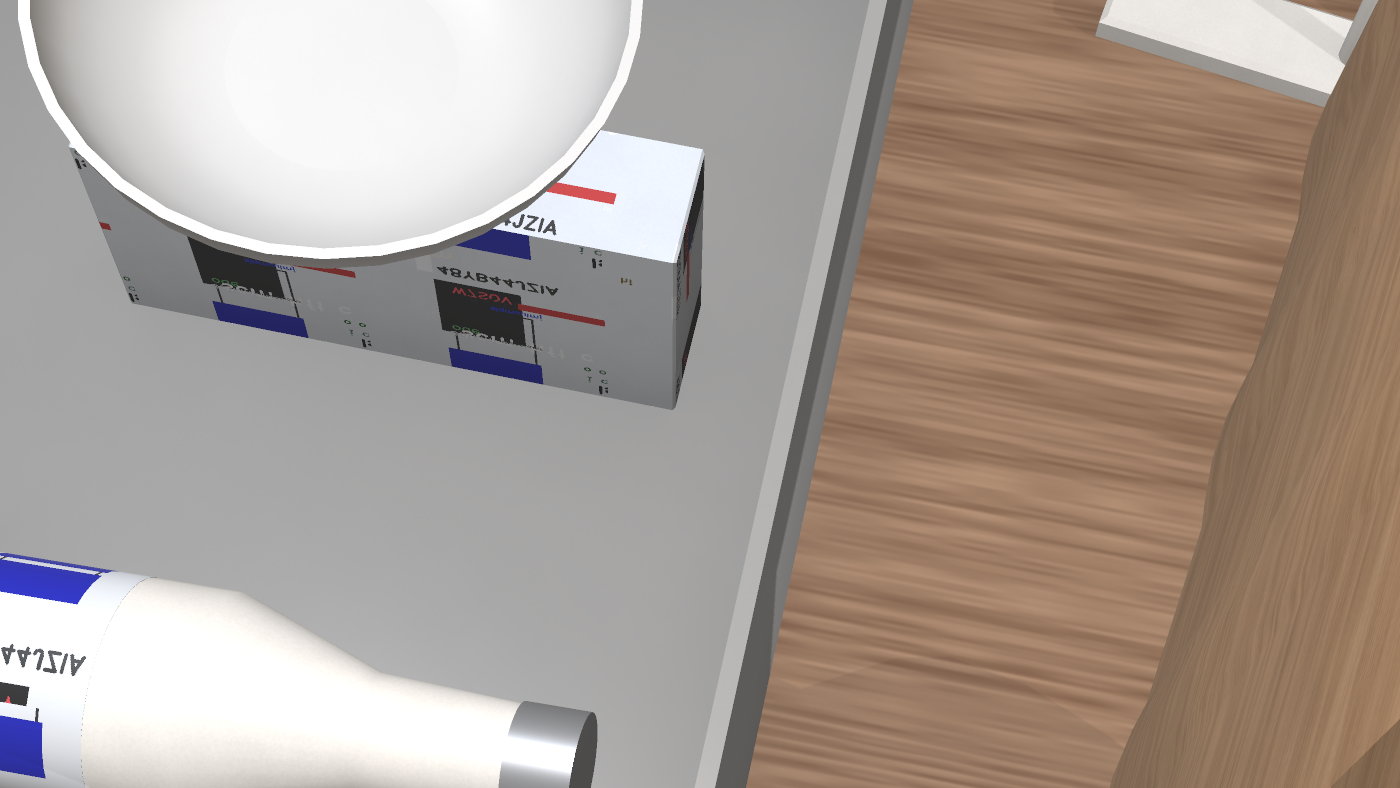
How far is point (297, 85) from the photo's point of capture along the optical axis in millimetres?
652

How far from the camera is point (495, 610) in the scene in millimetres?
688

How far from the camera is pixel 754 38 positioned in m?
0.770

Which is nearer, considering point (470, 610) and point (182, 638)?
point (182, 638)

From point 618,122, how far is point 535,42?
10.3 cm

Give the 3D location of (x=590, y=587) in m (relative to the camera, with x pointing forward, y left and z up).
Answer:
(0.691, 0.032, -0.057)

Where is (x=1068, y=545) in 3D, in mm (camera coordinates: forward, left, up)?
(700, -110, -45)

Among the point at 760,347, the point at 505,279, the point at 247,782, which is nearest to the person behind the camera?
the point at 247,782

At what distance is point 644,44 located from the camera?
76.9 centimetres

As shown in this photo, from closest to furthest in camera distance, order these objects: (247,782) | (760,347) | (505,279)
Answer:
1. (247,782)
2. (505,279)
3. (760,347)

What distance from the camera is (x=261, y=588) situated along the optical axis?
691 millimetres

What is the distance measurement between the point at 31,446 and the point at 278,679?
0.186 meters

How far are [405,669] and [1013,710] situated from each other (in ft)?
0.578

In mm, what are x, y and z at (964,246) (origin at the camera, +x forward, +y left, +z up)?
(742, -84, 47)

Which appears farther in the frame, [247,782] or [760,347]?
[760,347]

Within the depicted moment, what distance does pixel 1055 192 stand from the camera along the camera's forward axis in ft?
2.459

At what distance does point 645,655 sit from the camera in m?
0.682

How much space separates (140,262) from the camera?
2.304 feet

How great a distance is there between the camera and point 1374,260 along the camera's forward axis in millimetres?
396

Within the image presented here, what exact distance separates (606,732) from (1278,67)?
0.999 ft

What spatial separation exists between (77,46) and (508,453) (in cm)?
17.5

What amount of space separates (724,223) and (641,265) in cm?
10.5

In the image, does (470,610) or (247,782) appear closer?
(247,782)
